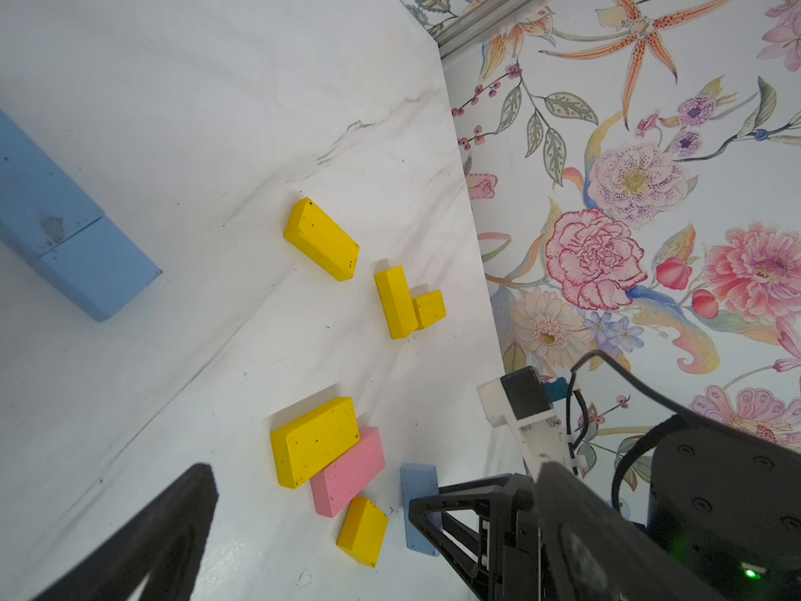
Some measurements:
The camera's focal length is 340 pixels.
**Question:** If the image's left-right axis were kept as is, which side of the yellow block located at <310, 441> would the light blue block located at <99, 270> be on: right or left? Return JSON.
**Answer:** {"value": "left"}

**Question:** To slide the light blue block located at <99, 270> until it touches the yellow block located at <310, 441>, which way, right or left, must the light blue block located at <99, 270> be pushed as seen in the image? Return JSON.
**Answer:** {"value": "right"}

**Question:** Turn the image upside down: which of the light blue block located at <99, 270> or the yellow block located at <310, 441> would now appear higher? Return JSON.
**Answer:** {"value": "the yellow block"}

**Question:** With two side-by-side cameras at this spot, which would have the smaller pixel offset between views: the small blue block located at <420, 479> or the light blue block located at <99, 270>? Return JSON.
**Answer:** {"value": "the small blue block"}

